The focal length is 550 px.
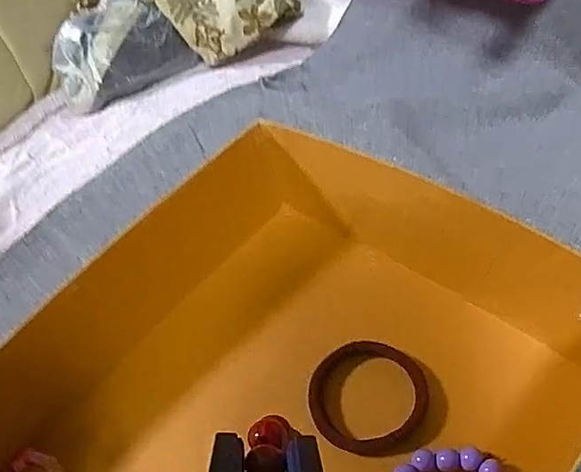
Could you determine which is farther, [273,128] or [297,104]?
[297,104]

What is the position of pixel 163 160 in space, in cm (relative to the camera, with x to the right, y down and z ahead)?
(-8.7, -5.4, 37.4)

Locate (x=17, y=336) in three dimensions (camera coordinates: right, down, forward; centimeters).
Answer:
(-11.7, 4.1, 21.1)

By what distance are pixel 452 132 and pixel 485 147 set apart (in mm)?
25

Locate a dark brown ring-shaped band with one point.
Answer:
(369, 397)

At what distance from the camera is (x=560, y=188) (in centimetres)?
29.4

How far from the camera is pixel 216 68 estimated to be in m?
0.515

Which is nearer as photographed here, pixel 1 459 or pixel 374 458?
pixel 374 458

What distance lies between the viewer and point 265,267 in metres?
0.285

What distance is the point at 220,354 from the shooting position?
0.826ft

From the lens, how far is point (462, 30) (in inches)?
15.77

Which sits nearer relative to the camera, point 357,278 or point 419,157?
point 357,278

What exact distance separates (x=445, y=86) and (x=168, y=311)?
0.252 meters

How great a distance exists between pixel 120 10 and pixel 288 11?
0.162 meters

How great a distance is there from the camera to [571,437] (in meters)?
0.191

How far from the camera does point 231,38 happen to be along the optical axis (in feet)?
1.589

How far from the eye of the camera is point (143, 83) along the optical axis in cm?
50.5

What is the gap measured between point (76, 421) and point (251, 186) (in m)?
0.149
